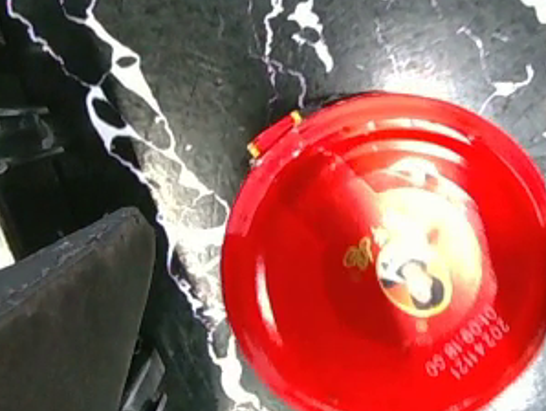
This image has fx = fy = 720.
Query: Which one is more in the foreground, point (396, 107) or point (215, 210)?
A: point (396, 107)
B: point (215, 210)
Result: A
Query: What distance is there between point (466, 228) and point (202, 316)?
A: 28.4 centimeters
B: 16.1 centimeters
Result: B
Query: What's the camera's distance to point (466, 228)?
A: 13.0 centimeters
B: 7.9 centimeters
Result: A
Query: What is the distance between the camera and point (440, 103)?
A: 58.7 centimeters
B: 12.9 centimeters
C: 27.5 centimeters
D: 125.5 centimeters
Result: B
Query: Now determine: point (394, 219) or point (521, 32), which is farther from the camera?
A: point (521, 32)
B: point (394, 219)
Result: A
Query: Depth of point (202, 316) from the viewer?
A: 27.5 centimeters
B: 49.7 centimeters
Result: A
